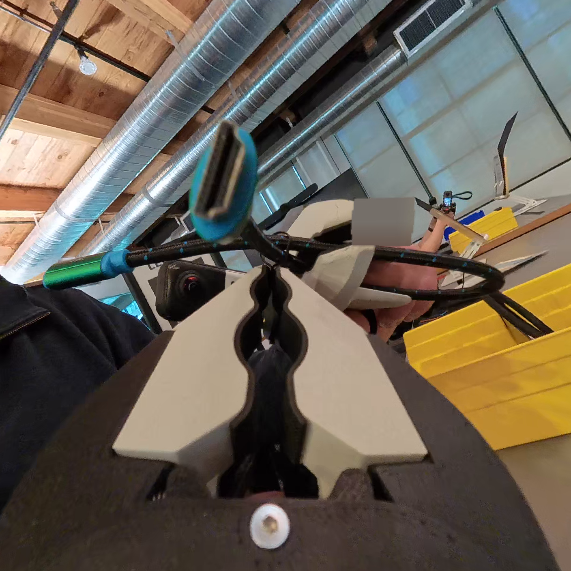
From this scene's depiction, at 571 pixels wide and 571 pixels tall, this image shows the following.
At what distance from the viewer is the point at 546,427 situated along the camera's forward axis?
32.6 centimetres

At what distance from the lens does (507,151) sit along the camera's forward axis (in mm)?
4405

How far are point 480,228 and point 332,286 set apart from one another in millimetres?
1816

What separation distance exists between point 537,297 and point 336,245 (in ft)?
1.535

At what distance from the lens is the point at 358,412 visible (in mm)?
71

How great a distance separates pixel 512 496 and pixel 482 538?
1.1 centimetres

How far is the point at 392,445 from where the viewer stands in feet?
0.213

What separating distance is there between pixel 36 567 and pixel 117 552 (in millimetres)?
13

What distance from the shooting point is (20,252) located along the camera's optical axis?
375.9 centimetres

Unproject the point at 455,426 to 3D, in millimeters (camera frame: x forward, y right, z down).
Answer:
(70, 36, 30)

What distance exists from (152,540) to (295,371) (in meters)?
0.045

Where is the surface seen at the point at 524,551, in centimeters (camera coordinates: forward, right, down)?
(5.0, 3.7, 4.2)

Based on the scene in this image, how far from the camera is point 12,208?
3.362 metres

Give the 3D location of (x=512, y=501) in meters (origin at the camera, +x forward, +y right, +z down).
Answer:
(0.057, 0.039, 0.038)

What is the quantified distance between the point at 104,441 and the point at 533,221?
6.194 feet

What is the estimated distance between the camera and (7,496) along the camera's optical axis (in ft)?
0.730

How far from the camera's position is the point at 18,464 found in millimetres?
237

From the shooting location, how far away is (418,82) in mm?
4663
